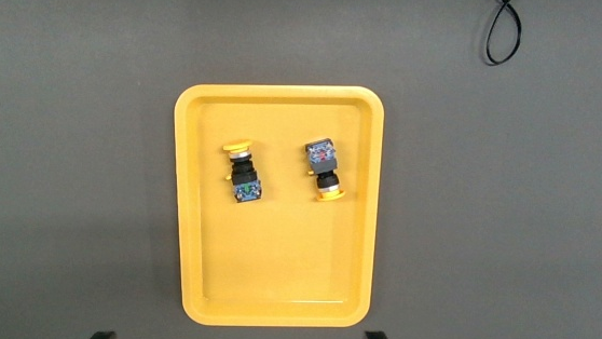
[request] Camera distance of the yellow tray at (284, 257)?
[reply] It's roughly 0.603 meters from the lens.
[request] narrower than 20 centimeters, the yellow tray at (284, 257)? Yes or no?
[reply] no
